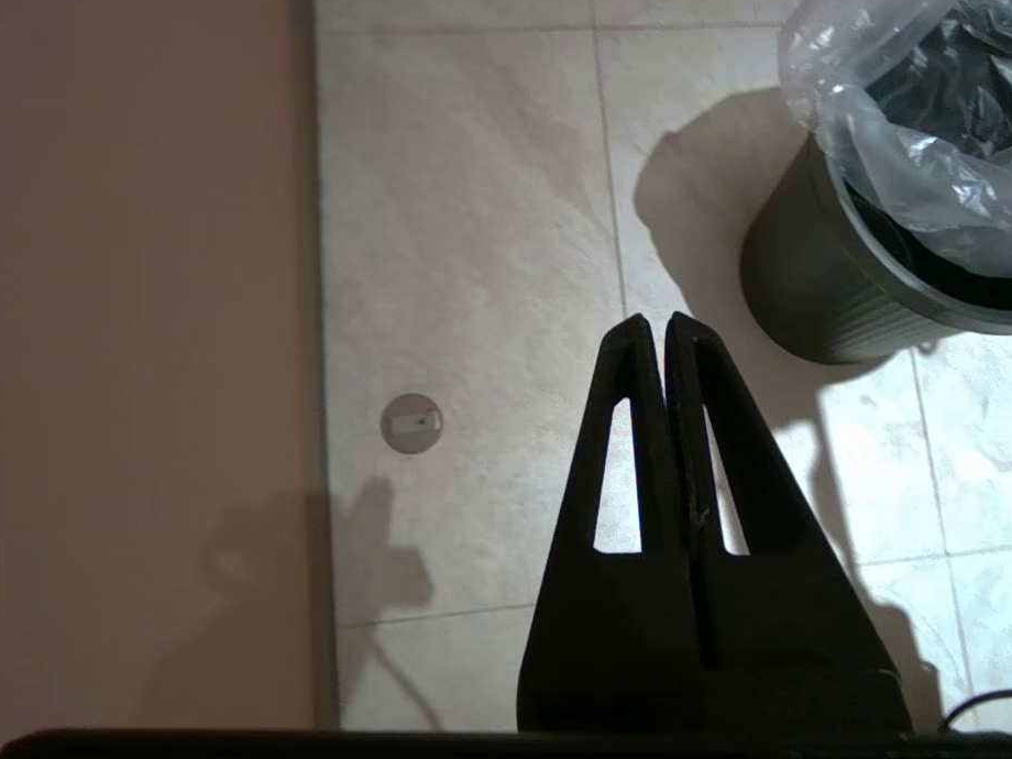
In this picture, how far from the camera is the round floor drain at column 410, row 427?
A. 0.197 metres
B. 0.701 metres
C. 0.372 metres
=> B.
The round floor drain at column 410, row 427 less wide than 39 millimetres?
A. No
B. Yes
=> A.
